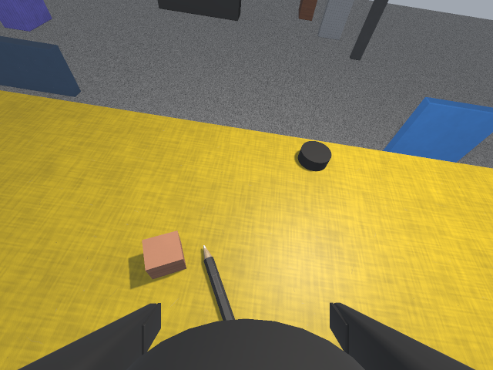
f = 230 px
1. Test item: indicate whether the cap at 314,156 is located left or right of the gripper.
Right.
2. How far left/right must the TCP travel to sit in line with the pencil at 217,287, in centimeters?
2.6 centimeters to the left.
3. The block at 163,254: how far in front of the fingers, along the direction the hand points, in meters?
About 0.087 meters.
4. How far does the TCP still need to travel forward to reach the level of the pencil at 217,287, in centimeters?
About 9.3 centimeters.
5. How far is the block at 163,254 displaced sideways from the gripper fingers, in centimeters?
7.3 centimeters to the left.
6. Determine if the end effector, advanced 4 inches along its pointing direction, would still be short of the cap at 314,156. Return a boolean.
True
